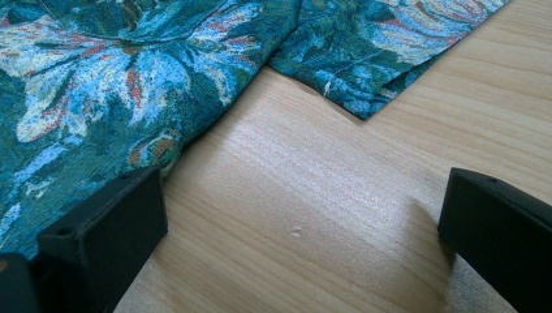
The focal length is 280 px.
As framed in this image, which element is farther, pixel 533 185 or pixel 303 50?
pixel 303 50

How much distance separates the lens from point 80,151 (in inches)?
4.05

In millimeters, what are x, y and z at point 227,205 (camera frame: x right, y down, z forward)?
(-17, 17, 99)

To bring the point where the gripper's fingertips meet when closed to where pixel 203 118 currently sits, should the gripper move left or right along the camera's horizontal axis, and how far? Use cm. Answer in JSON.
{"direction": "left", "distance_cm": 3.5}

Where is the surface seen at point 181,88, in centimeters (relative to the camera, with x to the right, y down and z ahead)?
(-3.4, -2.4, 10.1)

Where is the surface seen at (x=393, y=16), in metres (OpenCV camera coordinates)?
(0.059, -0.070, 0.141)

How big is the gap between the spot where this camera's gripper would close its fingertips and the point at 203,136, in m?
0.040

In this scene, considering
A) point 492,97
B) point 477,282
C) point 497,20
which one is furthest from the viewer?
point 497,20

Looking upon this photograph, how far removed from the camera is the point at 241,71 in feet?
0.370

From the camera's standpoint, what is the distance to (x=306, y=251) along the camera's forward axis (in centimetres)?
9.2

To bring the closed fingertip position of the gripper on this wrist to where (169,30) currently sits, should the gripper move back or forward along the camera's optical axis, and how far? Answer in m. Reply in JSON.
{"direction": "forward", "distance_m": 0.022}

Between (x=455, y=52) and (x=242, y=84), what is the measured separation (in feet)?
0.335

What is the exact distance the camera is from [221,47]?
0.120 m

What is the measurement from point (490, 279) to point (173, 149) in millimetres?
95

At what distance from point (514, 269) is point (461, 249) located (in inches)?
0.56

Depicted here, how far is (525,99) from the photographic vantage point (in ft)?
0.394

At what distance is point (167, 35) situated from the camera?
0.432ft

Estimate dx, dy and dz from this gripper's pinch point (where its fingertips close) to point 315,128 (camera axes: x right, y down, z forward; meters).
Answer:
(0.007, -0.018, 0.001)

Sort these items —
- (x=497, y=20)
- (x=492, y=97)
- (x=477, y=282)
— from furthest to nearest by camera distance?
(x=497, y=20), (x=492, y=97), (x=477, y=282)

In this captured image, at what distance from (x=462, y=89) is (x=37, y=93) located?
0.583 feet

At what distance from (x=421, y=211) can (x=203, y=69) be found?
0.094 m

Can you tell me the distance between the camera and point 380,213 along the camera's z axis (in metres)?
0.097

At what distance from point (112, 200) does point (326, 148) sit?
7.4 centimetres

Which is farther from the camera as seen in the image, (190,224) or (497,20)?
(497,20)

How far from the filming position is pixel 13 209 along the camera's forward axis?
94mm

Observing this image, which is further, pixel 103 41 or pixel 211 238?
pixel 103 41

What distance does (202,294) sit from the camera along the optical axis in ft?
0.282
